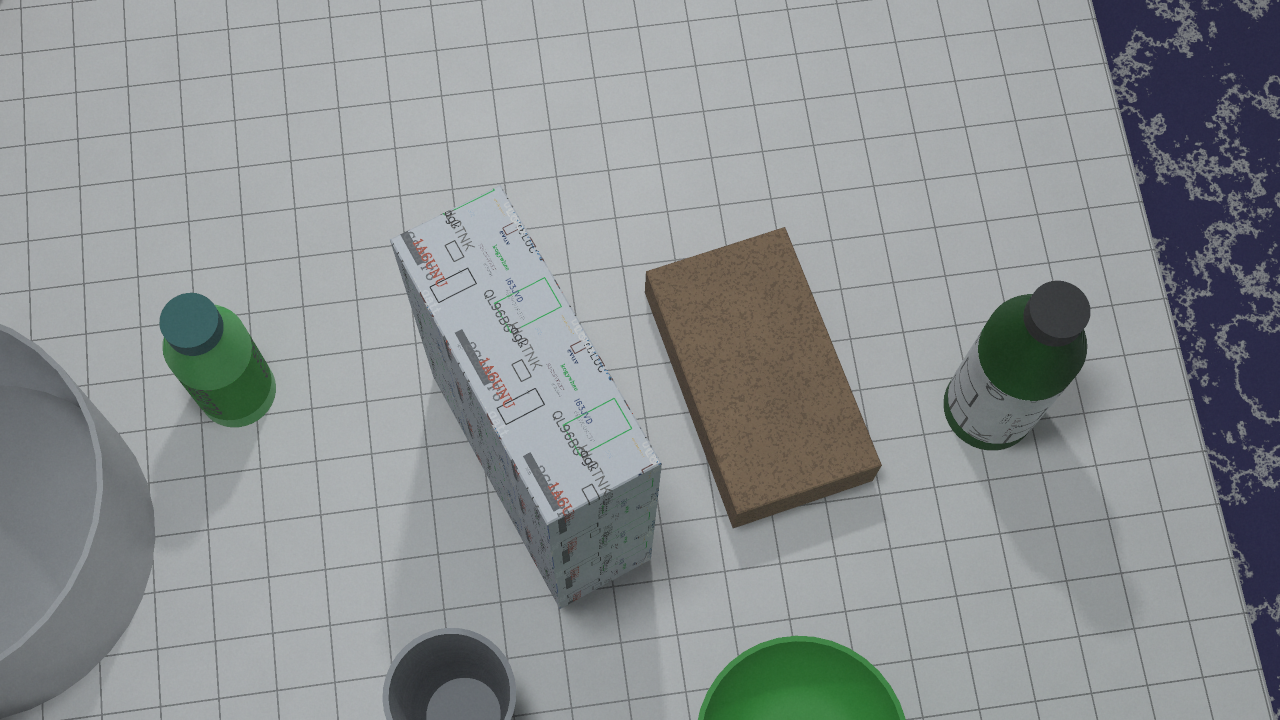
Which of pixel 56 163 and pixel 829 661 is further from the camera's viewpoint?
pixel 56 163

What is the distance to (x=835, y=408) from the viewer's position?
0.948 meters

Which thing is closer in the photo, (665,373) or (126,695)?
(126,695)

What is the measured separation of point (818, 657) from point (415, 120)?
40.4 centimetres

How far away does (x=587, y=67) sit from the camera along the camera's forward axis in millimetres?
1054

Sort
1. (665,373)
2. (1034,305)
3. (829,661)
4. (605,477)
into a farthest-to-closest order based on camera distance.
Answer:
(665,373)
(829,661)
(1034,305)
(605,477)

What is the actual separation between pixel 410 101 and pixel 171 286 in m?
0.182

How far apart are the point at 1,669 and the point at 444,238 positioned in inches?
12.01

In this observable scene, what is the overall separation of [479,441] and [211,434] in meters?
0.183

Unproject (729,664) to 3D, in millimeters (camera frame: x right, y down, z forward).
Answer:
(48, 162, 906)

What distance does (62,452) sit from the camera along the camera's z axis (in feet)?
3.168

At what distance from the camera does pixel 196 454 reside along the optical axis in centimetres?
97.1

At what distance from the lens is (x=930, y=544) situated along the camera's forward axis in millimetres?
962

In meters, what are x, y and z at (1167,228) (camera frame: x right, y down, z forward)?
(0.576, -0.144, 1.861)

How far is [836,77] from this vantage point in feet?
3.459

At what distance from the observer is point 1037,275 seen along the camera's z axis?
39.96 inches

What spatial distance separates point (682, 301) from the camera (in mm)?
967

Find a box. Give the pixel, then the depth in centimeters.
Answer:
(760, 377), 95.3 centimeters
